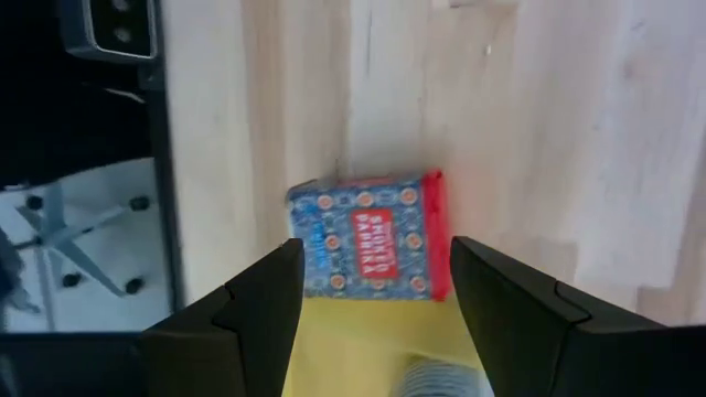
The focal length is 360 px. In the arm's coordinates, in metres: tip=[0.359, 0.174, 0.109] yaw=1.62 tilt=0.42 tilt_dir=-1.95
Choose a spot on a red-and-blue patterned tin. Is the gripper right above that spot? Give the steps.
Red-and-blue patterned tin: pixel (370, 253)
Where the gripper would land: (427, 212)
Error right in the picture ≈ -0.027 m
Error up in the picture ≈ -0.024 m
Picture right, in the arm's axes = (cos(yaw), sin(yaw)) = (cos(1.62), sin(1.62)) = (-0.049, 0.999)
Picture up, in the arm's axes = (-sin(yaw), cos(yaw)) = (-0.999, -0.049)
Move = error right * picture right + error up * picture up = -0.027 * (-0.049, 0.999) + (-0.024) * (-0.999, -0.049) = (0.025, -0.026) m
New position = tip + move = (0.359, 0.174) + (0.025, -0.026) = (0.384, 0.148) m
Length of the move = sqrt(0.025^2 + (-0.026)^2) = 0.036 m
Lined up (within 0.02 m)? 0.036 >= 0.02, so no
